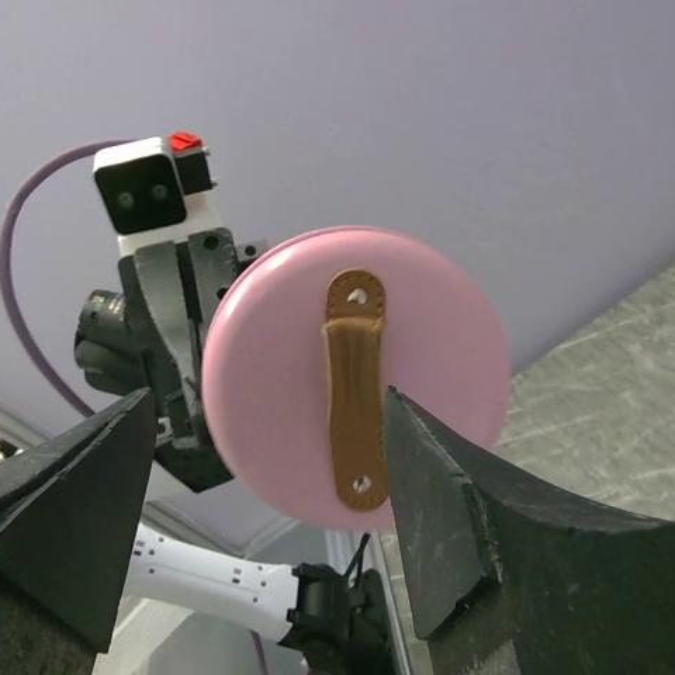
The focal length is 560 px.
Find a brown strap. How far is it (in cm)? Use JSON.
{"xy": [355, 303], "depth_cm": 17.6}
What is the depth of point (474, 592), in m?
0.076
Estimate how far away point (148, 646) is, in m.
0.972
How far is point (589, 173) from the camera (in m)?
0.670
